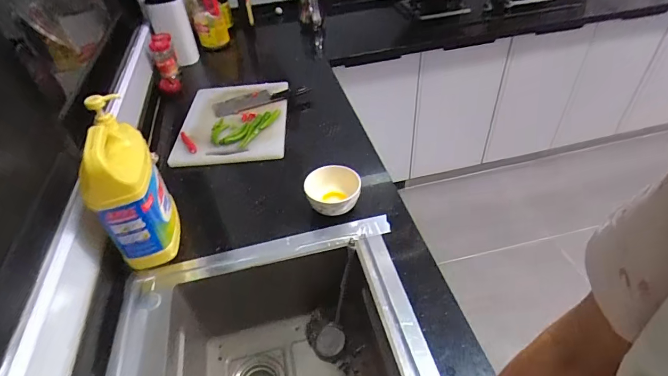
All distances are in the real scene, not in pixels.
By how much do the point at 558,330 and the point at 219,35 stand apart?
1.677 m

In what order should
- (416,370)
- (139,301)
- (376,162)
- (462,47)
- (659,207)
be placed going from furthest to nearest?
(462,47) → (376,162) → (139,301) → (416,370) → (659,207)

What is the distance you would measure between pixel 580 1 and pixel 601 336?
1.756m

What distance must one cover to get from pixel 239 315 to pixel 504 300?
3.534 ft

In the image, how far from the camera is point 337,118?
1126mm

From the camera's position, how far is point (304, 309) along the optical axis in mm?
870

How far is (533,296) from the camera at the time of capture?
1.459 meters

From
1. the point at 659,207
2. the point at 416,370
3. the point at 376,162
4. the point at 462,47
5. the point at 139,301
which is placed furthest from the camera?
the point at 462,47

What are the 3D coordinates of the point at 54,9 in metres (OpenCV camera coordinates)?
(-0.963, -0.616, 1.329)

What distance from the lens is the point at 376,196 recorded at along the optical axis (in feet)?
4.639

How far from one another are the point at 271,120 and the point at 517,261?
1.201 meters

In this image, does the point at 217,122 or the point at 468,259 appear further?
the point at 468,259

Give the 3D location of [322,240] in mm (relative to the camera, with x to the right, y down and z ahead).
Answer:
(-25, 109, 794)

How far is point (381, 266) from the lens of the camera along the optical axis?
2.388 ft

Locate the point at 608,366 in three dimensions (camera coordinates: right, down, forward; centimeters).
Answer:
(24.2, 15.7, 34.0)

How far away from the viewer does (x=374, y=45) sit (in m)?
2.321

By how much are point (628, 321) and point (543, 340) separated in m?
0.134

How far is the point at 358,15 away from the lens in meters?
2.112

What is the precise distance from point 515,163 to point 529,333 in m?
1.078

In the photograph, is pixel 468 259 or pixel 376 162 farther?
pixel 468 259

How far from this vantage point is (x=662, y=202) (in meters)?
0.230

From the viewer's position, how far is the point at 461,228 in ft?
5.962
